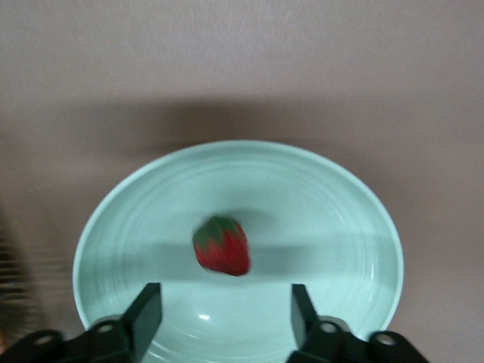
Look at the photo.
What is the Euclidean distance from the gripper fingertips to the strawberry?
3.0 centimeters
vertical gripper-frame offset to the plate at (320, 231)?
3.1 centimeters up
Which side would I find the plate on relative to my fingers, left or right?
right
